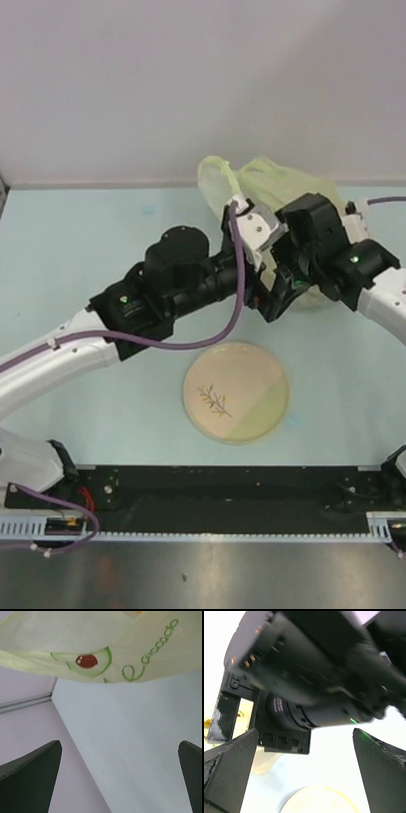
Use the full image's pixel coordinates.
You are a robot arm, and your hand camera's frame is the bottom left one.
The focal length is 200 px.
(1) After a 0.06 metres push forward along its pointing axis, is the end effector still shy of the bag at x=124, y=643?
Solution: Yes
